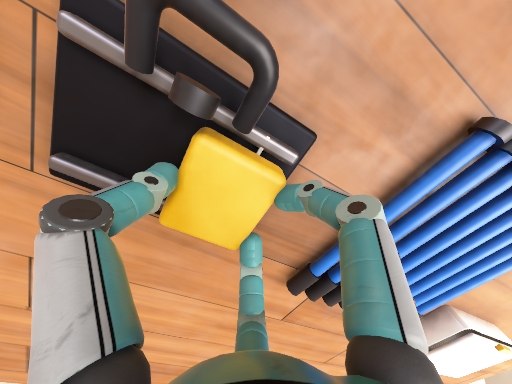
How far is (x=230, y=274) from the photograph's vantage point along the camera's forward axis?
24.0 centimetres

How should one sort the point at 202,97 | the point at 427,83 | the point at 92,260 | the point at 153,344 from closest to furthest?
the point at 92,260
the point at 202,97
the point at 427,83
the point at 153,344

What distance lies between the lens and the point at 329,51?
127mm

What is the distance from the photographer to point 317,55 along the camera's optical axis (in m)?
0.128

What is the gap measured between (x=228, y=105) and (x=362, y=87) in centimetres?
10.4

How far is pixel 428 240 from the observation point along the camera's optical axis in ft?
0.670

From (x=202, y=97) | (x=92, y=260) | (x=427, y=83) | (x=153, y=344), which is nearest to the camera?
(x=92, y=260)

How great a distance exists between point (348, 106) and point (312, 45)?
0.052 meters

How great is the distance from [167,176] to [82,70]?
0.306ft

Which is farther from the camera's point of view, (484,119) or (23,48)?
(484,119)

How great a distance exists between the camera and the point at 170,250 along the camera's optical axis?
212 mm

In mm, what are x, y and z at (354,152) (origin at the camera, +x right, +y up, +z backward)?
(90, 36, -165)

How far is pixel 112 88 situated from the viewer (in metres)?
0.122

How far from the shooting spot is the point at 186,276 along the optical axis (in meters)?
0.237

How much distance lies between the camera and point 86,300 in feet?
0.143

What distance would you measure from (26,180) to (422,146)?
14.05 inches

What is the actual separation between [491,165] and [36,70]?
362mm

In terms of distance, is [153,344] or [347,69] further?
[153,344]

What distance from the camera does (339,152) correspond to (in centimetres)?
16.5

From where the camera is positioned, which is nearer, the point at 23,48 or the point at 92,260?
the point at 92,260

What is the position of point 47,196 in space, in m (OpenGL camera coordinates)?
(-0.194, -0.004, -0.169)

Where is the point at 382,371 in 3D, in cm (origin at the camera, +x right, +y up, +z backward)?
(2.7, -3.8, -3.8)

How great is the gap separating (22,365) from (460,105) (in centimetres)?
73.8
